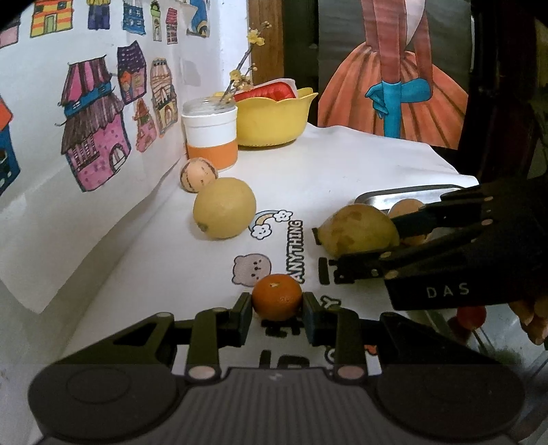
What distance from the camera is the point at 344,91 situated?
70.1cm

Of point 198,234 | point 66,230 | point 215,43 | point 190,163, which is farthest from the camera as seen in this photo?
point 215,43

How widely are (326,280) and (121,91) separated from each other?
0.25m

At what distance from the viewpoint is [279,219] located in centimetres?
26.6

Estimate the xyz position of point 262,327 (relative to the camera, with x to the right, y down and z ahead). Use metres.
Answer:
(-0.009, 0.060, 0.163)

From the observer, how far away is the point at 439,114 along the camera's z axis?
2.322 ft

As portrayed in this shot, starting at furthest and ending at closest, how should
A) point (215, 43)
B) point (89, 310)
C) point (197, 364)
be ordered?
1. point (215, 43)
2. point (89, 310)
3. point (197, 364)

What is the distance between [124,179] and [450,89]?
1011 mm

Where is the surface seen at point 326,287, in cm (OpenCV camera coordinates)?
(3.9, 3.8, 19.1)

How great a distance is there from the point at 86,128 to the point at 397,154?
0.49 metres

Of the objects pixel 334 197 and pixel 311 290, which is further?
pixel 334 197

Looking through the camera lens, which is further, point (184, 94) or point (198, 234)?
point (184, 94)

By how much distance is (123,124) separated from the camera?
190 mm

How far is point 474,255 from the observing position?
80 millimetres

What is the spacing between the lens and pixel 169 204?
0.29 m

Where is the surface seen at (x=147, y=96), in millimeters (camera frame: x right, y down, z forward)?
(-142, -156, 222)

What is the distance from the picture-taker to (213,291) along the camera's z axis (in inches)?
7.42

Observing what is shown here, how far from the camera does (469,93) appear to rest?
0.63 metres

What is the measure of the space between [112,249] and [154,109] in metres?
0.17

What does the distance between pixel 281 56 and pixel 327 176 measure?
0.36 metres

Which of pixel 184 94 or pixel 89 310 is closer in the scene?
pixel 89 310

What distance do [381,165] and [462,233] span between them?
1.045 feet

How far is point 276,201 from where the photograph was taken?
295 mm
